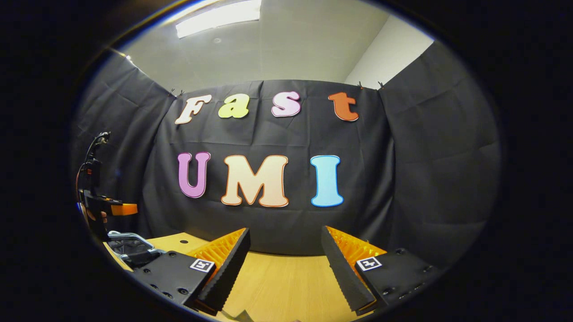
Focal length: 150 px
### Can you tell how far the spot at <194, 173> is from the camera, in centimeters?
74.8 cm

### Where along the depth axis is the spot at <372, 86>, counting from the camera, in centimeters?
110.3 cm

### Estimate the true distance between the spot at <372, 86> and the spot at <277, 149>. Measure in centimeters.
129.5 cm

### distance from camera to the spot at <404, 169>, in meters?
0.626 m

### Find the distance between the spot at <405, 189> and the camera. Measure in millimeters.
589 mm

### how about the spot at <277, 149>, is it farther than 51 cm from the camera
yes

